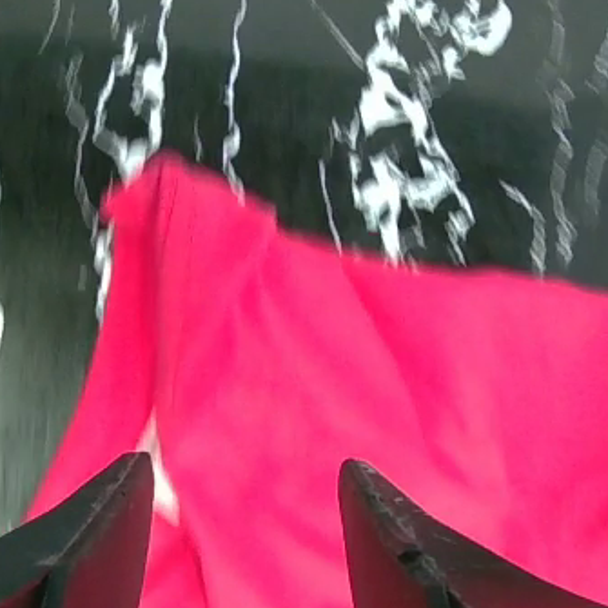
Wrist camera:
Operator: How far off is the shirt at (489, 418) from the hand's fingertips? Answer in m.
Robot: 0.183
